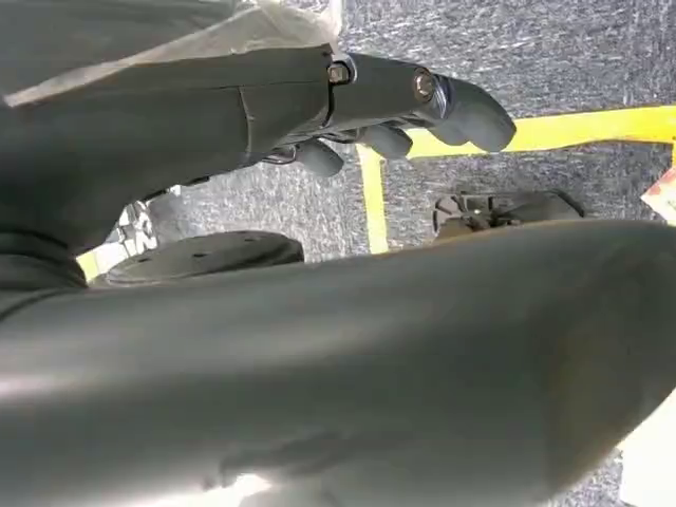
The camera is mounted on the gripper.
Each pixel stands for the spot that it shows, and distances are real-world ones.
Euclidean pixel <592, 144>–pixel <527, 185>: 105 mm.
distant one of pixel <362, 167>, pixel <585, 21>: Pixel <362, 167>.
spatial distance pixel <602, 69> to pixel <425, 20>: 282 mm.
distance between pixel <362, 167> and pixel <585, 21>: 440 mm.
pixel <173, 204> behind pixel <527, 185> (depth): 803 mm.
